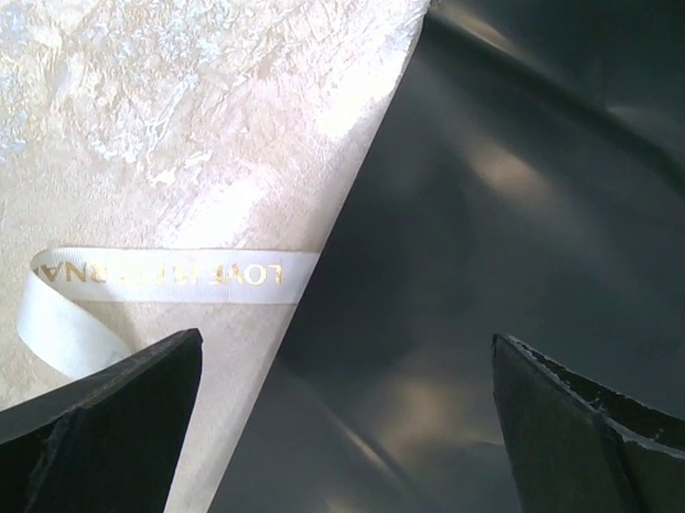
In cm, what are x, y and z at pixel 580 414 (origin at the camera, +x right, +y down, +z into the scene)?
(4.2, 2.8, 8.5)

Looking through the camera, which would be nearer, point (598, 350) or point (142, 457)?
point (142, 457)

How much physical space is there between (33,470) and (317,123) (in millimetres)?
177

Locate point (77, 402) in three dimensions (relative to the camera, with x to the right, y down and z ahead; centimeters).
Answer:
(-4.8, 2.7, 9.2)

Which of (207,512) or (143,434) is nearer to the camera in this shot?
(143,434)

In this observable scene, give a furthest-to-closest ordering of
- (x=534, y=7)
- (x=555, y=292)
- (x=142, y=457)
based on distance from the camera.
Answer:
(x=555, y=292), (x=534, y=7), (x=142, y=457)

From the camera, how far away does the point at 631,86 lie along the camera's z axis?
21.8 centimetres

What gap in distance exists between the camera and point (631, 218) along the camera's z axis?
0.228m

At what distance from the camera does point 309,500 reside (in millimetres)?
250

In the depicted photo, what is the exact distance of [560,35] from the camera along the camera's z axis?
0.704 feet

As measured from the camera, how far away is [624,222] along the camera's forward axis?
228mm

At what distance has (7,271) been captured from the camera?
0.764 ft

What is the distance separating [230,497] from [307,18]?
23.0cm

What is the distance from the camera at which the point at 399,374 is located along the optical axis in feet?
0.786

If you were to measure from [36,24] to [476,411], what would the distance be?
263 millimetres

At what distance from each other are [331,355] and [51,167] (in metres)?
0.151

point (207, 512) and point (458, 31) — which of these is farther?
point (207, 512)

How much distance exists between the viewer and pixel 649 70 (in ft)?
0.710

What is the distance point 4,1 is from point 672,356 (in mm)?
345

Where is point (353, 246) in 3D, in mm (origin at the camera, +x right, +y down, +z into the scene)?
(5, -4, 230)

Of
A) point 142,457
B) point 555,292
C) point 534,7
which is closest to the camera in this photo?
point 142,457

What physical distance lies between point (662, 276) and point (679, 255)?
0.013 metres

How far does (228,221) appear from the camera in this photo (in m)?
0.230
